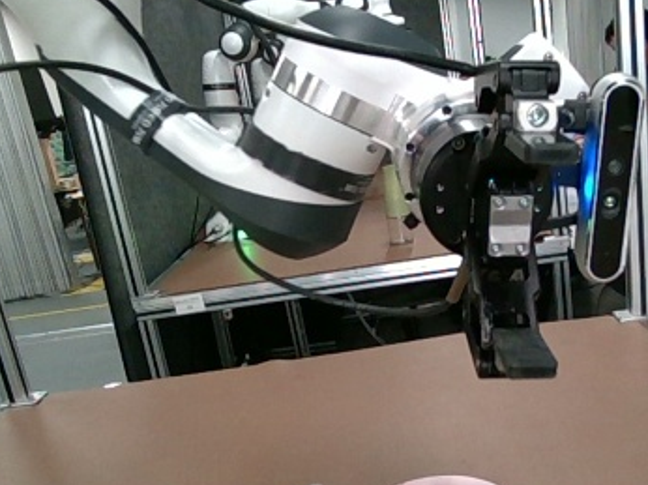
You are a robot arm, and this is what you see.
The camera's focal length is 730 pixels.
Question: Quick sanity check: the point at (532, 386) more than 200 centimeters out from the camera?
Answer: No

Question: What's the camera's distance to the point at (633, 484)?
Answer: About 76.6 centimeters

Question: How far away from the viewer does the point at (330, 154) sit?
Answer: About 48.5 centimeters

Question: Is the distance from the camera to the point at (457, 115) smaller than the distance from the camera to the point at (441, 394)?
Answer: Yes

